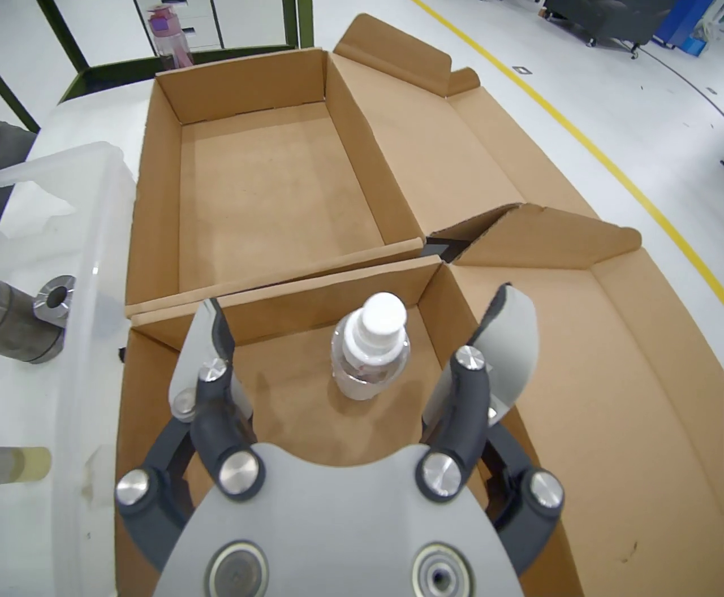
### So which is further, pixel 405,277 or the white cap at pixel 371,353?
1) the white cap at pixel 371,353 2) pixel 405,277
2) pixel 405,277

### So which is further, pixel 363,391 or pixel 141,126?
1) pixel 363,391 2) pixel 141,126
2) pixel 141,126

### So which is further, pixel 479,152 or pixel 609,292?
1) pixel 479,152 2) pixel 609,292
1) pixel 479,152

